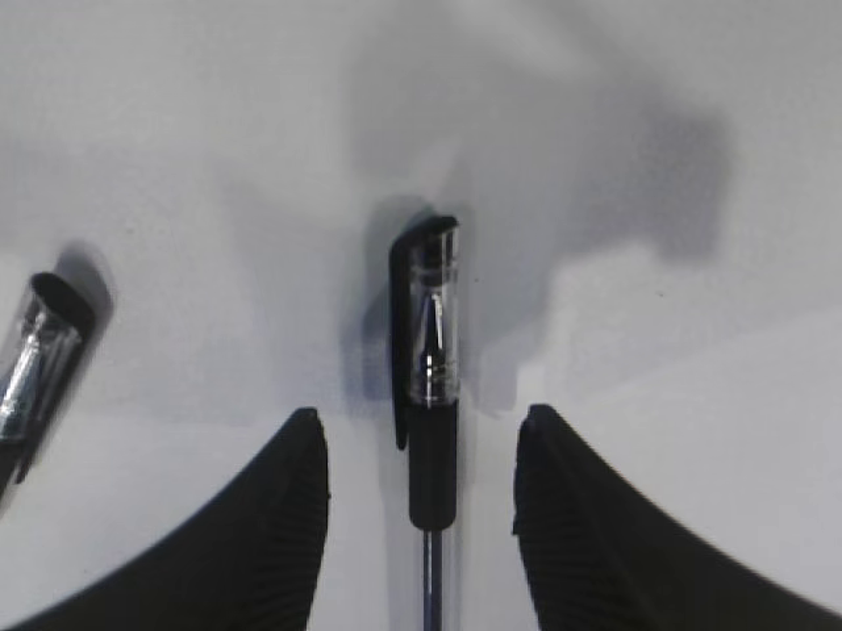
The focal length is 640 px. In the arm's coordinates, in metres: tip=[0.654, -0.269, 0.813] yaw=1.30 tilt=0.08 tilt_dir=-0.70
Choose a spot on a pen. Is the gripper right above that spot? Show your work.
Pen: at (430, 381)
Going straight down, the gripper lands at: (418, 398)
Offset right in the picture: about 0.003 m
Offset up in the picture: about 0.004 m
Picture right, in the arm's axes = (cos(yaw), sin(yaw)) = (cos(1.30), sin(1.30)) = (0.267, 0.964)
Picture up, in the arm's axes = (-sin(yaw), cos(yaw)) = (-0.964, 0.267)
Move = offset right * picture right + offset up * picture up = 0.003 * (0.267, 0.964) + 0.004 * (-0.964, 0.267) = (-0.003, 0.004) m
Goal = tip + move = (0.654, -0.269) + (-0.003, 0.004) = (0.651, -0.265) m
Length of the move = sqrt((-0.003)^2 + 0.004^2) = 0.005 m
Lined up (within 0.02 m)? 0.005 < 0.02, so yes
